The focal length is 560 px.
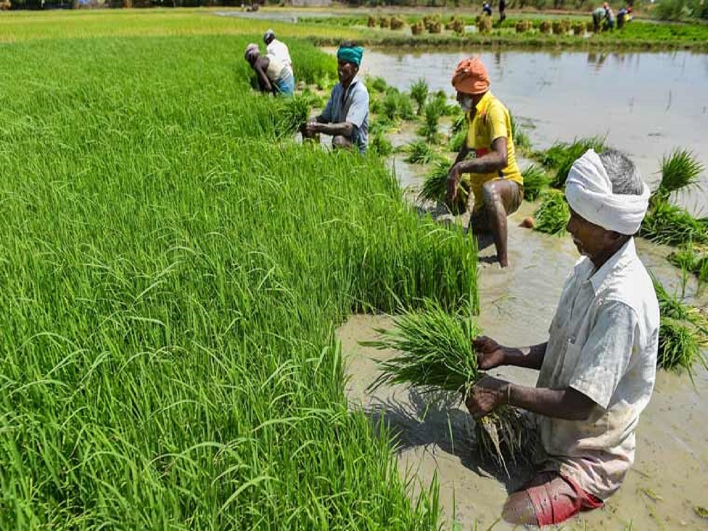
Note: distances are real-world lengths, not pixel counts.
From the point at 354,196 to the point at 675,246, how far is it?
8.15 ft

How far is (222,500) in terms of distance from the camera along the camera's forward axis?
156 centimetres

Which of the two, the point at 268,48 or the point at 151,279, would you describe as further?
the point at 268,48

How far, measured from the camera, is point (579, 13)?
39188mm

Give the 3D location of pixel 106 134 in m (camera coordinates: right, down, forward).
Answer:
(-2.19, -1.16, 4.92)

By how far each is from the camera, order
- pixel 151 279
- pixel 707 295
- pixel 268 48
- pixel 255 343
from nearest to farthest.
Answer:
1. pixel 255 343
2. pixel 151 279
3. pixel 707 295
4. pixel 268 48

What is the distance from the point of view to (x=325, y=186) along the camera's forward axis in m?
3.74

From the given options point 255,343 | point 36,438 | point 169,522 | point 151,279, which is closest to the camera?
point 169,522

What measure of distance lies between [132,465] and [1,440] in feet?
1.54

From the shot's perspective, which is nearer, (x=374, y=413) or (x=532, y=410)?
(x=532, y=410)

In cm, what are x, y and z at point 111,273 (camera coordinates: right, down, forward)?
(-105, 3, 239)

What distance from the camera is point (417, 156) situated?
20.3 feet

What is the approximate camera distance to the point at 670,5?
3188 centimetres

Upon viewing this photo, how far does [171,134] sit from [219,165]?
50.4 inches

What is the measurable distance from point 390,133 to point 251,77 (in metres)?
3.23

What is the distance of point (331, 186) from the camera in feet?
12.4

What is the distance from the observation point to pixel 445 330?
2.09 m

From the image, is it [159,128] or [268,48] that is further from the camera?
[268,48]

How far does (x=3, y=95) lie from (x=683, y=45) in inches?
887

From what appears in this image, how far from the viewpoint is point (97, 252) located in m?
2.59

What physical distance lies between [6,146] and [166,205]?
7.49 feet

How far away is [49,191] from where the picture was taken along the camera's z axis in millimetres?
3539

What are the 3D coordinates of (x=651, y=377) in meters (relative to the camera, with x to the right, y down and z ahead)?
(0.95, 0.36, 1.78)
